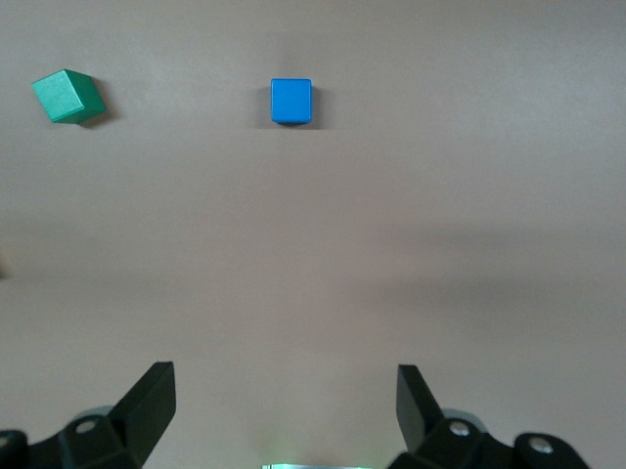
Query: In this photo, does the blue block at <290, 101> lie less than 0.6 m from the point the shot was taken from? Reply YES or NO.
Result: YES
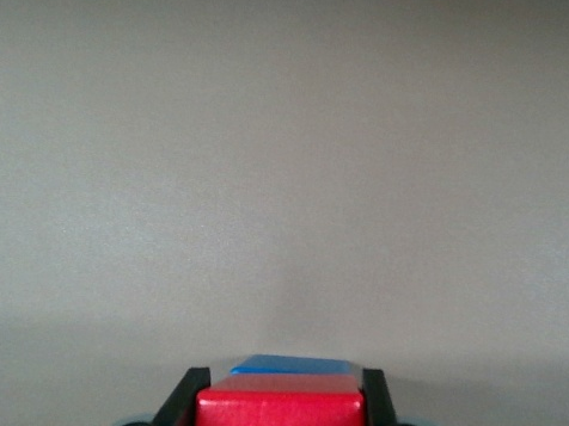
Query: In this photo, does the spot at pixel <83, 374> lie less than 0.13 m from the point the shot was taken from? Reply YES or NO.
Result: NO
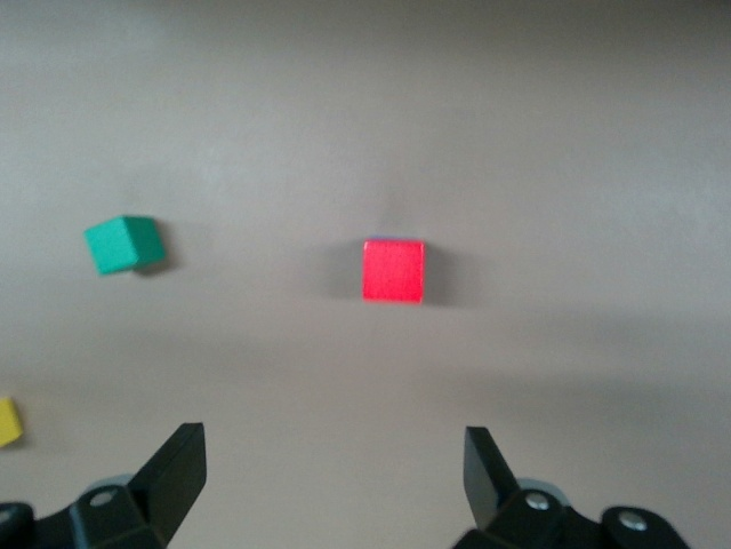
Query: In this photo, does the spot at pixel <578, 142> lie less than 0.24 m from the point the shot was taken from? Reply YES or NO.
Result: NO
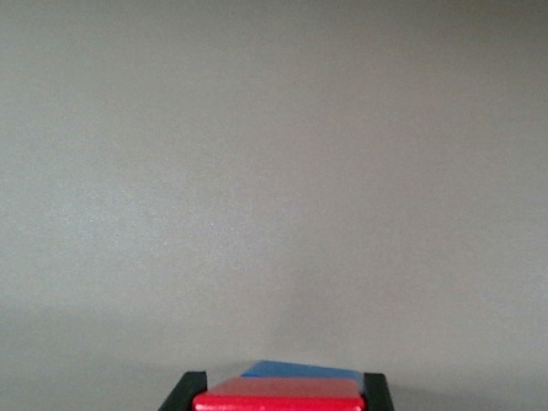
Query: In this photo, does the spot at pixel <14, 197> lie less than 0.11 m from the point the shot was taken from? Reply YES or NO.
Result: NO
